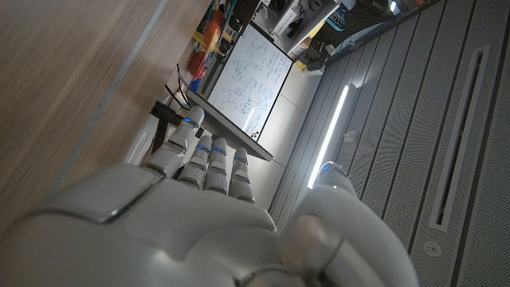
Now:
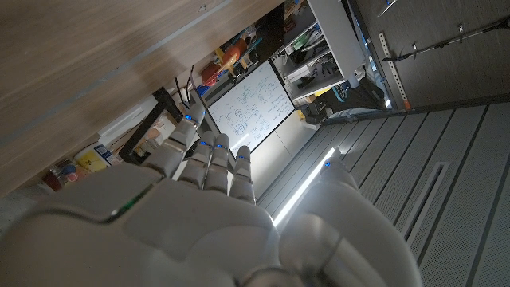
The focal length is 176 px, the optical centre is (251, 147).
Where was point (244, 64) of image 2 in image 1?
[227, 36]
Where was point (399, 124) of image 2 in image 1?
[414, 27]
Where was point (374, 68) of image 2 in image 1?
out of view
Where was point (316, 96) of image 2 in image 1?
[311, 37]
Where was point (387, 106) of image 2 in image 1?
[394, 12]
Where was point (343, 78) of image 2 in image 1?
[336, 3]
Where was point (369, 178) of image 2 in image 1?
[396, 100]
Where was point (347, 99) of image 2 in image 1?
[346, 25]
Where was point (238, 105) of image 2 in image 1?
[235, 84]
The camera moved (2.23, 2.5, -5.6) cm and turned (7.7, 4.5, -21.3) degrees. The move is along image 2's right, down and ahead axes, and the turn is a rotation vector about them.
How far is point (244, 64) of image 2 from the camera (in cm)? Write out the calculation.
Same point in image 1: (227, 36)
Lens distortion: small, but non-square pixels can throw off triangulation
Depth: about 90.1 cm
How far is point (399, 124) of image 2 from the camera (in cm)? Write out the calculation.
Same point in image 1: (414, 27)
Lens distortion: small, but non-square pixels can throw off triangulation
Depth: about 208.5 cm
